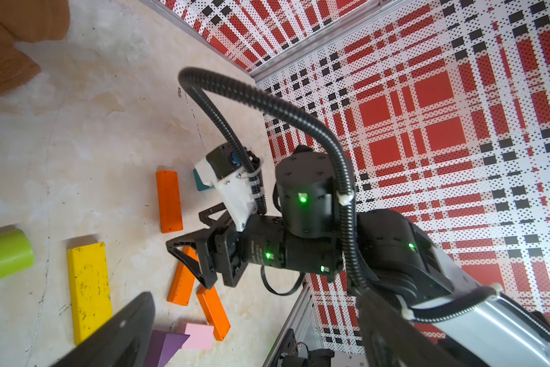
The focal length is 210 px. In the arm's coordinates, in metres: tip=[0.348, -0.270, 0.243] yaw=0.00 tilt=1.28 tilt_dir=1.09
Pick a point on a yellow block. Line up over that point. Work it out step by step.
Yellow block: pixel (87, 263)
Going straight down, the gripper lands at: (59, 312)
Gap right in the image ≈ 0.002 m
Gap up in the image ≈ 0.041 m
Image right, in the arm's axes = (cos(yaw), sin(yaw)) = (cos(0.00), sin(0.00)) = (1.000, 0.000)
Image up, in the arm's axes = (-sin(yaw), cos(yaw)) = (0.000, 1.000)
Move = gap right * image right + gap up * image up = 0.002 * (1.000, 0.000) + 0.041 * (0.000, 1.000) = (0.002, 0.041) m
Goal = tip + move = (0.348, -0.270) + (0.002, 0.041) = (0.350, -0.229) m
Length of the move = sqrt(0.002^2 + 0.041^2) = 0.041 m
Lined up already (within 0.02 m)? 0.041 >= 0.02, so no
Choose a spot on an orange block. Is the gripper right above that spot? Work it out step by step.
Orange block: pixel (168, 188)
Going straight down, the gripper lands at: (59, 312)
Gap right in the image ≈ 0.070 m
Gap up in the image ≈ 0.155 m
Image right, in the arm's axes = (cos(yaw), sin(yaw)) = (cos(0.00), sin(0.00)) = (1.000, 0.000)
Image up, in the arm's axes = (-sin(yaw), cos(yaw)) = (0.000, 1.000)
Move = gap right * image right + gap up * image up = 0.070 * (1.000, 0.000) + 0.155 * (0.000, 1.000) = (0.070, 0.155) m
Goal = tip + move = (0.348, -0.270) + (0.070, 0.155) = (0.418, -0.115) m
Length of the move = sqrt(0.070^2 + 0.155^2) = 0.170 m
Lined up (within 0.02 m)? 0.170 >= 0.02, so no
